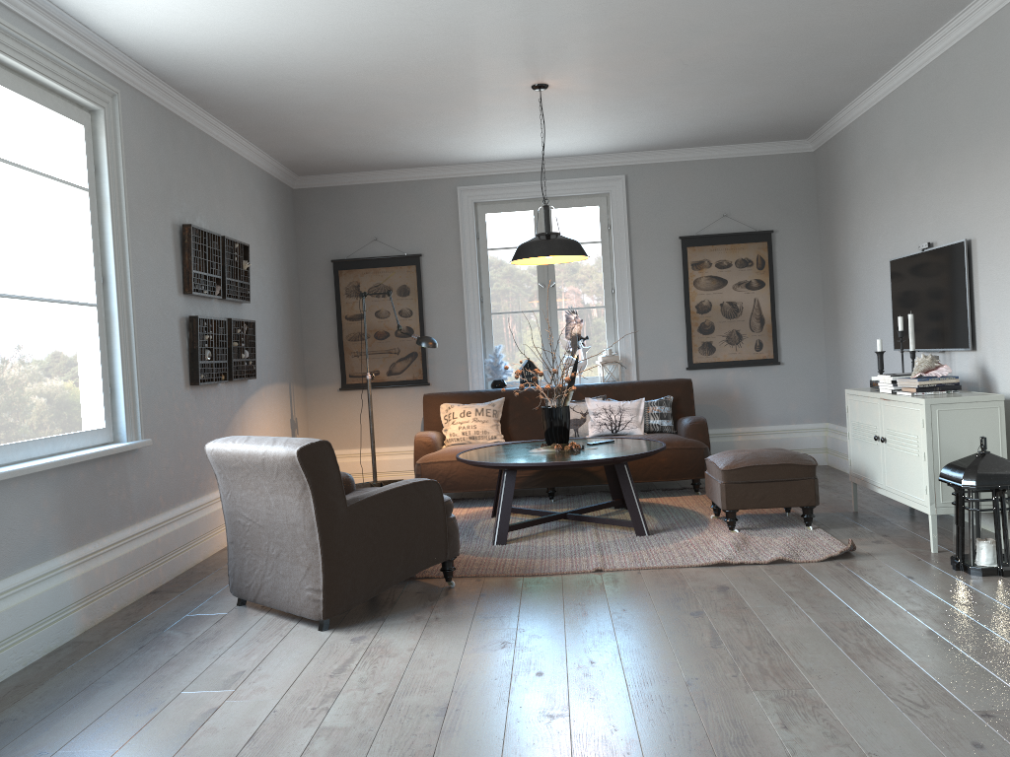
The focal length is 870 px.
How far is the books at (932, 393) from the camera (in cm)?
462.5
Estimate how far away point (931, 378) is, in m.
4.608
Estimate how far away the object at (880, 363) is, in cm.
506.6
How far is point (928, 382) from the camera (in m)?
4.602
